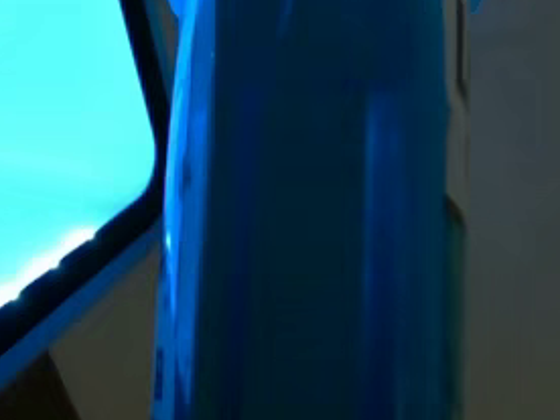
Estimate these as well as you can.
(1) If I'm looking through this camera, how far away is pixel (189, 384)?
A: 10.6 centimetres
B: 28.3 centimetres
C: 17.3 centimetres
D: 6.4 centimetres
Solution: D
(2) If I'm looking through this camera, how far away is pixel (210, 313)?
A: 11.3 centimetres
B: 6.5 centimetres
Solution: B
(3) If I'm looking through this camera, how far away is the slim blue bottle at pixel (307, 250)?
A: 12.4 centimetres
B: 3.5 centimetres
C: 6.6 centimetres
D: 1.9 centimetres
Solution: C
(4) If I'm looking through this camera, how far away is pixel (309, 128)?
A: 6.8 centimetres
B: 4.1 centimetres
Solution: A
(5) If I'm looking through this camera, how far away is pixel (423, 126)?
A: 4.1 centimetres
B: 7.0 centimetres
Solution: B
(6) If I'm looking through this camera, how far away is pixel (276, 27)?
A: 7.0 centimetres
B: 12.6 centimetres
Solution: A
